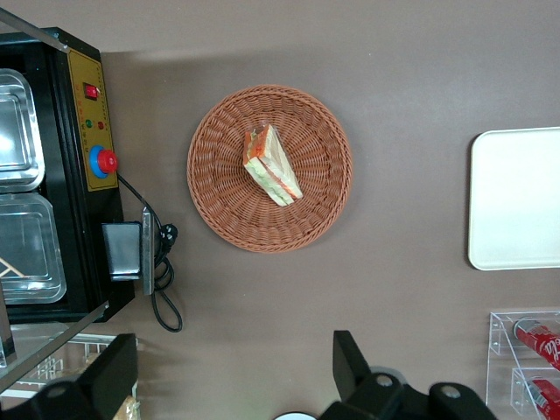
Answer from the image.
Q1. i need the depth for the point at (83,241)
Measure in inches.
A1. 21.8 in

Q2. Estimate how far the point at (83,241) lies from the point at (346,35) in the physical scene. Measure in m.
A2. 0.575 m

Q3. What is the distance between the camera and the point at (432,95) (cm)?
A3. 61.6 cm

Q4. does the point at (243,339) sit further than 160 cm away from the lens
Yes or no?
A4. no

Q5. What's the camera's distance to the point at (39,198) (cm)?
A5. 55.6 cm

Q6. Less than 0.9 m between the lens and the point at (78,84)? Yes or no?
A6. yes

